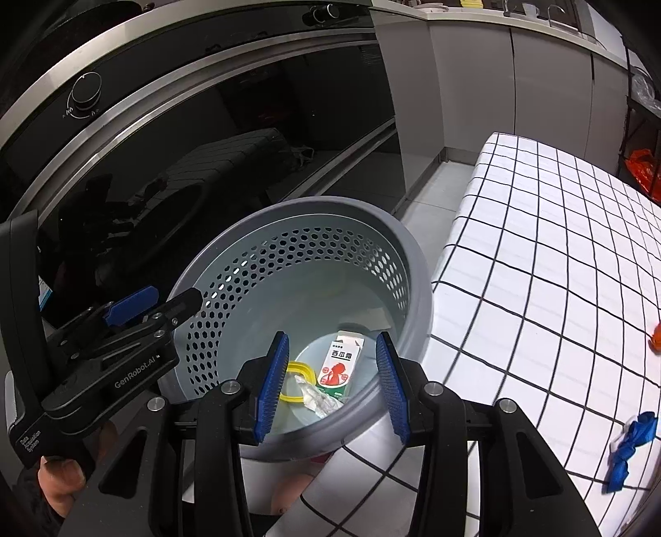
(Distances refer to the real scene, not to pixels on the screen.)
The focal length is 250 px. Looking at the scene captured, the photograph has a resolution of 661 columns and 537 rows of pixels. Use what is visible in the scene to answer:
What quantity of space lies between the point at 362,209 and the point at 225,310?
215mm

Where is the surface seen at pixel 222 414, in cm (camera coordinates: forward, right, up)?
(6.4, -3.3, -4.0)

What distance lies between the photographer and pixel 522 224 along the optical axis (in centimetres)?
20.7

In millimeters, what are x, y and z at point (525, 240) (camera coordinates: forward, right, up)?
(194, 190, 41)

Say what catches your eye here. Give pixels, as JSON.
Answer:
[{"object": "blue scrap", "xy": [632, 442]}, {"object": "checked worktop", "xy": [558, 256]}]

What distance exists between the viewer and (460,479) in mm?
42

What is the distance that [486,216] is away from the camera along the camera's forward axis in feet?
0.741

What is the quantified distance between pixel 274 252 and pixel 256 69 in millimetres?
306

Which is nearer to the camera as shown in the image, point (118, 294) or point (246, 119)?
point (118, 294)

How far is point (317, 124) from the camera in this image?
1.418 ft

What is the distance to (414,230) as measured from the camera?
85.4 cm

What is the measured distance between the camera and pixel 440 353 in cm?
15.7

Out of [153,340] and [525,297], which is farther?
[525,297]

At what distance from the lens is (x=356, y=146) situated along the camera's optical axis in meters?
0.547

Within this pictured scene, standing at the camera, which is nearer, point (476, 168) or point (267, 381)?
point (267, 381)

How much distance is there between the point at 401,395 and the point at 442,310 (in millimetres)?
117

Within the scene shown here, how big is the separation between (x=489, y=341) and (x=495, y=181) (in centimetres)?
22.6

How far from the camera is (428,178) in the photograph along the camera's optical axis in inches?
39.75
